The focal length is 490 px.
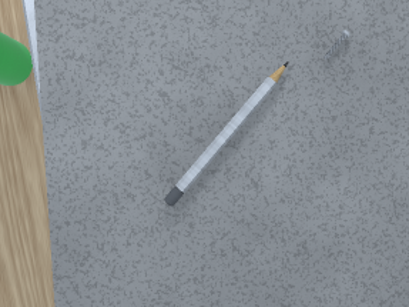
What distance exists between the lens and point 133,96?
1.061 feet

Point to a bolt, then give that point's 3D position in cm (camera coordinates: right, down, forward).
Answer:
(339, 40), at (9.0, -7.5, 32.4)

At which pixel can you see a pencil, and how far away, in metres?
[224,137], 0.320 metres

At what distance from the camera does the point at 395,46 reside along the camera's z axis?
1.081 feet

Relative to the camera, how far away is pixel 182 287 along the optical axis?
13.02 inches

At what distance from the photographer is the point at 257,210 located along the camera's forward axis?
331 mm

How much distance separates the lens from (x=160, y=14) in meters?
0.322

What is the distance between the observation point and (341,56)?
0.328 m

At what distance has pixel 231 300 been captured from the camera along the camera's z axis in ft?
1.092
